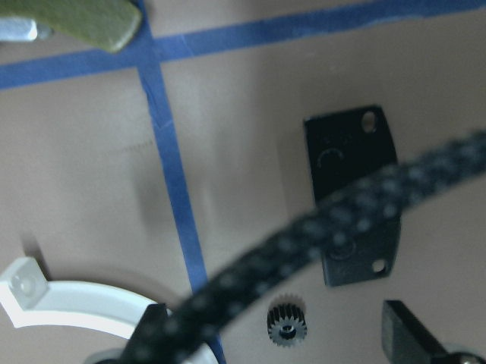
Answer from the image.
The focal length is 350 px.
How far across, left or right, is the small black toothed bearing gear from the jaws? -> Right: 1.0 centimeters
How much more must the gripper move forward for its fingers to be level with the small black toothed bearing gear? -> 3.4 centimeters
